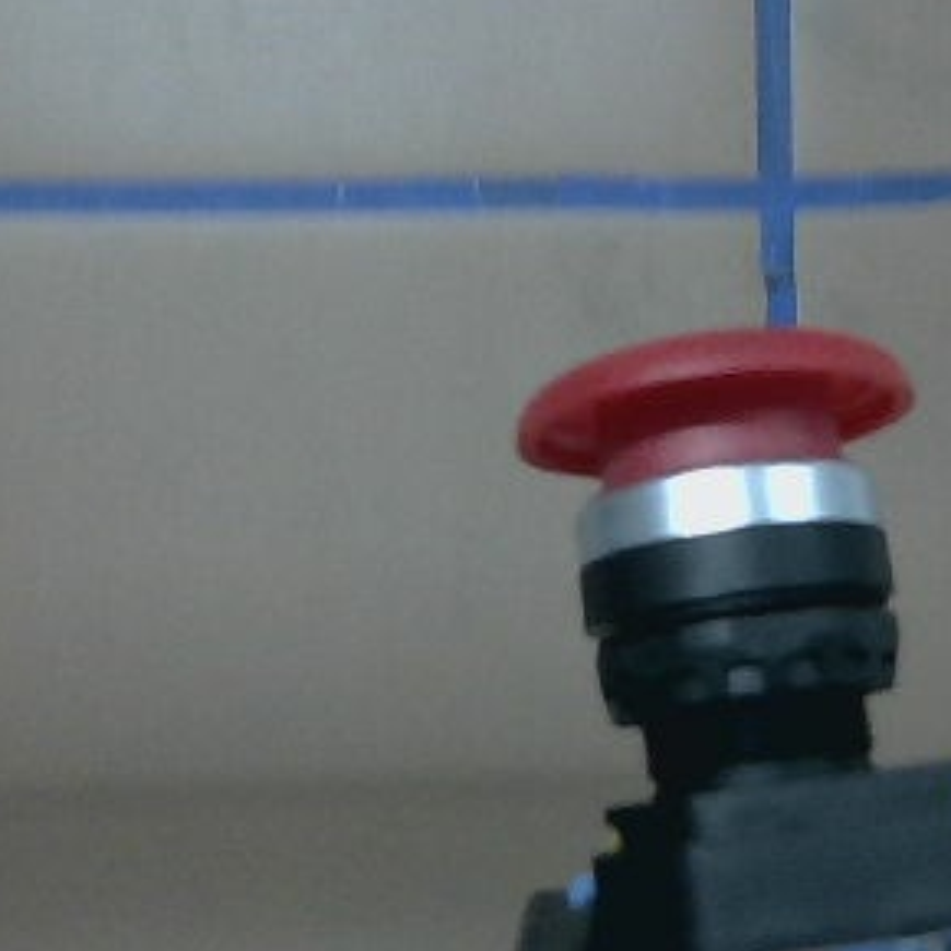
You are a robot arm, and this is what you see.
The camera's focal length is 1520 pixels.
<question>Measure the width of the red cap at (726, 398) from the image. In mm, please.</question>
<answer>14 mm</answer>
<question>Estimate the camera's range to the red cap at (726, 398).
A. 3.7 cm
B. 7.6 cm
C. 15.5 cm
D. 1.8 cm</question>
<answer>C</answer>
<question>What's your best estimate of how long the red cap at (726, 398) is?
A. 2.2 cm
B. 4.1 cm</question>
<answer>B</answer>
